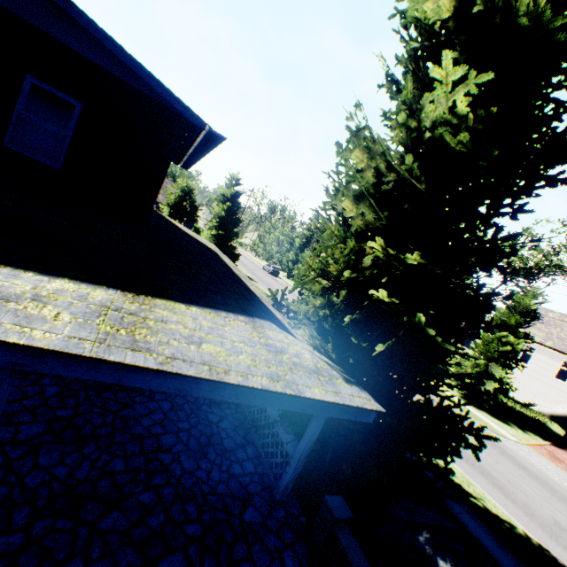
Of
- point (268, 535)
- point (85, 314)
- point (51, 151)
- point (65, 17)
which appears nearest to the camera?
point (85, 314)

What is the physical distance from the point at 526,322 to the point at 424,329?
24029 mm

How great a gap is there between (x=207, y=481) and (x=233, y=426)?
1.99 m

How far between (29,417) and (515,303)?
95.8 feet

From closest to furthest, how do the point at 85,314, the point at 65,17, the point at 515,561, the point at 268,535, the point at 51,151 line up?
1. the point at 85,314
2. the point at 268,535
3. the point at 65,17
4. the point at 515,561
5. the point at 51,151

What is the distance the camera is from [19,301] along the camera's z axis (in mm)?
3402

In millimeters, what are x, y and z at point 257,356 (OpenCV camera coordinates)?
(-459, 1283, 4977)

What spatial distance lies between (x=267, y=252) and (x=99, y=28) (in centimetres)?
6117

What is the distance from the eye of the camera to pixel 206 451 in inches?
261

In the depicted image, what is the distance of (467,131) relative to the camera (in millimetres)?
5543

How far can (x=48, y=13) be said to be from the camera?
589 cm

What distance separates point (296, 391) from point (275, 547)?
10.3 ft

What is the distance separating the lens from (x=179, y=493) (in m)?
5.37

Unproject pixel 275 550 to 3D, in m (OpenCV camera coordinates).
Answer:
(-0.14, 4.86, 5.16)

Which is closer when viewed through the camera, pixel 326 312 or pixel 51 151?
pixel 326 312

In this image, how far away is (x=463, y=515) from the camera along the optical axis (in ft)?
27.9

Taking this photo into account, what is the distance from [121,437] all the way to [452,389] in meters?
8.64

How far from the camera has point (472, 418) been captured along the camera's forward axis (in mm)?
19219

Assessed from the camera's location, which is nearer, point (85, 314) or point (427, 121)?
point (85, 314)

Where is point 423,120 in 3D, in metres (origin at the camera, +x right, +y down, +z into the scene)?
(2.74, -3.19, 5.53)

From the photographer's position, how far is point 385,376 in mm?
8648

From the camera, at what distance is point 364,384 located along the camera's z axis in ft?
27.3
